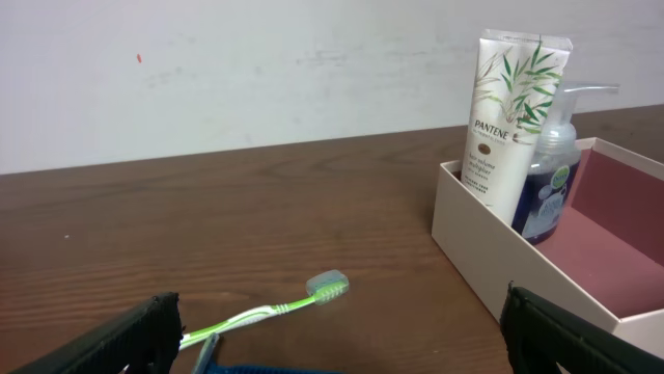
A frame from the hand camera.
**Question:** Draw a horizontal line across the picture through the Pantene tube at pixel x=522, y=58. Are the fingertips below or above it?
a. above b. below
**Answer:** b.

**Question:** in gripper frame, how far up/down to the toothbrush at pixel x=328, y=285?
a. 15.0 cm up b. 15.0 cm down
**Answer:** b.

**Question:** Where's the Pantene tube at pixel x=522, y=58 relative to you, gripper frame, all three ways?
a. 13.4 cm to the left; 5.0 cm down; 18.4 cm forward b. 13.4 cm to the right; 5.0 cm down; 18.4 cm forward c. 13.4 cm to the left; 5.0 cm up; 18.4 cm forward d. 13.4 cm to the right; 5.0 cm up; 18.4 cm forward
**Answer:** d.

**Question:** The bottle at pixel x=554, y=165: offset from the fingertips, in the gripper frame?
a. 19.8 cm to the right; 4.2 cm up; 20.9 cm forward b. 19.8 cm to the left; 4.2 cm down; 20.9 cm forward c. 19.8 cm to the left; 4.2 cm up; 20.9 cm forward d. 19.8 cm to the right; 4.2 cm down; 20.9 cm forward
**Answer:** d.

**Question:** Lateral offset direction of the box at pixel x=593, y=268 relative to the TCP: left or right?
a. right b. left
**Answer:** a.

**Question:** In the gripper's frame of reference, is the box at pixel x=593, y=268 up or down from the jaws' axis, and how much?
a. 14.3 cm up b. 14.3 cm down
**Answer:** b.

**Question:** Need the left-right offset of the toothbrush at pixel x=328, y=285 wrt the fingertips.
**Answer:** 0.6 cm to the left

